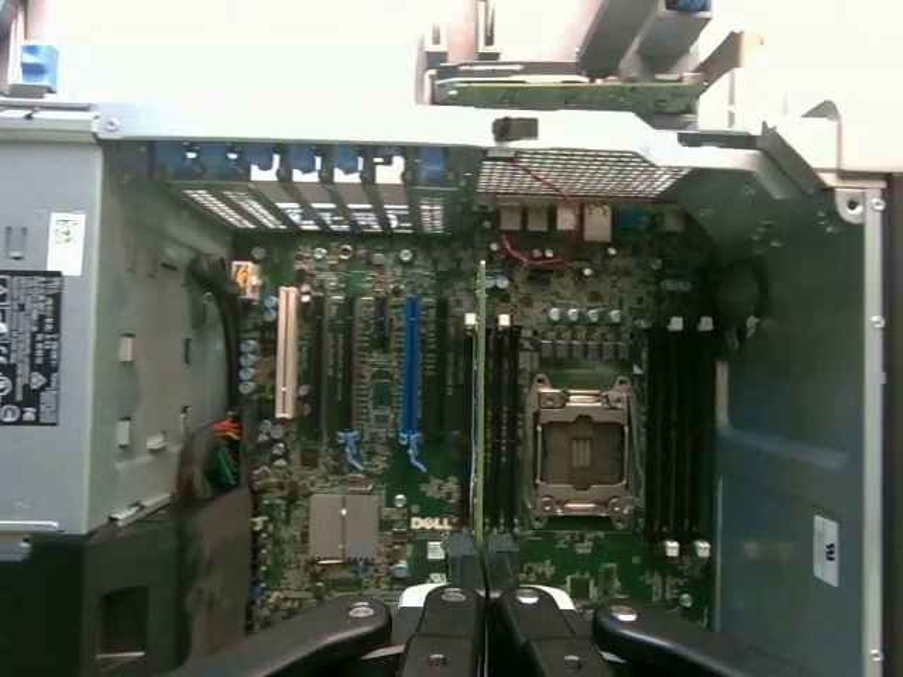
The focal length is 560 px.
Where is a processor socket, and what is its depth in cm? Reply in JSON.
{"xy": [582, 464], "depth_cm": 37.2}
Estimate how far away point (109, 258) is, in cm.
23.9
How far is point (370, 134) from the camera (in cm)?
22.7
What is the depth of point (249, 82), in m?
0.397
